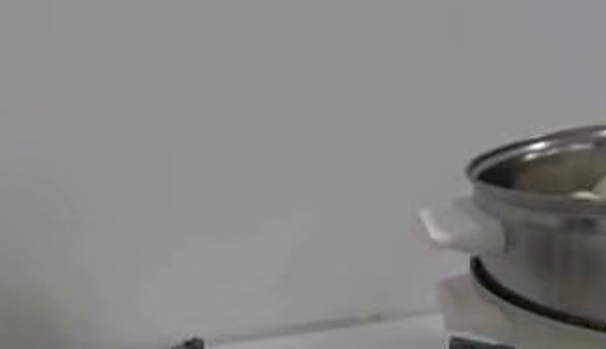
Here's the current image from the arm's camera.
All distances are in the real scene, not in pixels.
The segment joining the spot at pixel (258, 316) and the spot at pixel (194, 288) has a length of 3.3 inches.
Measured from the camera, the spot at pixel (502, 79) is 27.6 inches away.
The scene depth at the spot at pixel (388, 295) is 29.3 inches.
Measured from the camera, the spot at pixel (258, 316) is 29.5 inches away.
Of the spot at pixel (194, 288) and the spot at pixel (543, 181), the lower depth value goes to the spot at pixel (543, 181).
From the look of it, the spot at pixel (429, 215) is 17.1 inches from the camera.
From the viewpoint of this photo, the spot at pixel (523, 114) is 27.9 inches away.
The spot at pixel (543, 181) and the spot at pixel (502, 79) sit about 8.7 inches from each other.
